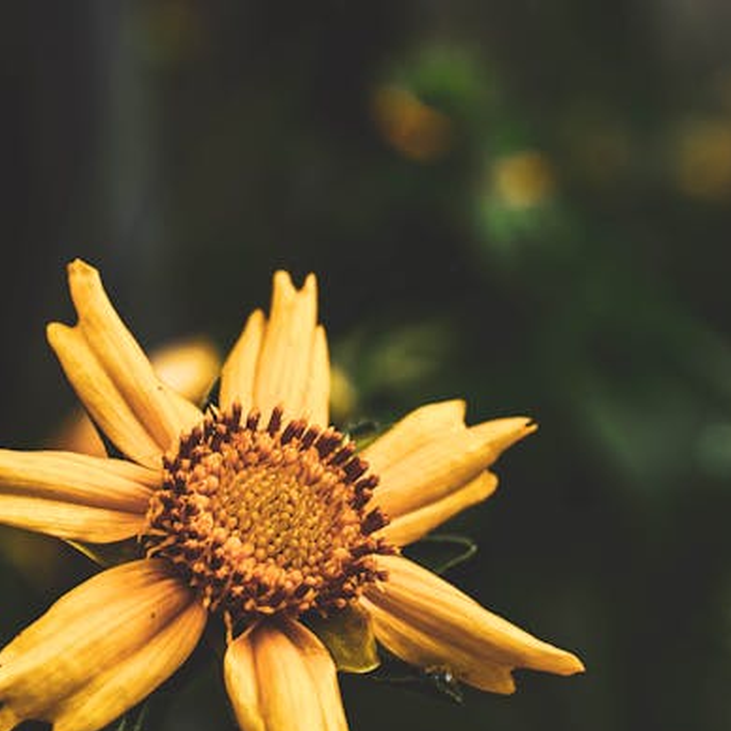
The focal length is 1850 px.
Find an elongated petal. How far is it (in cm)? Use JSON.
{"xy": [95, 652], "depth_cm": 12.9}
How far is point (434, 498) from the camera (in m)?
0.142
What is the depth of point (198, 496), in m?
0.142
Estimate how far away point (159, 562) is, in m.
0.139
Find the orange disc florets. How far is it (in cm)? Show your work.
Pixel: (266, 517)
Edges: (162, 483), (390, 551)
Span in pixels = √((390 - 162)² + (551 - 483)²) = 238 px
True span ≈ 1.8 cm
Depth = focal length × true span / span in pixels = 1850 × 1.8 / 238 = 14.0 cm
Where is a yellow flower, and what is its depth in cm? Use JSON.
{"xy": [240, 539], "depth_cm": 14.2}
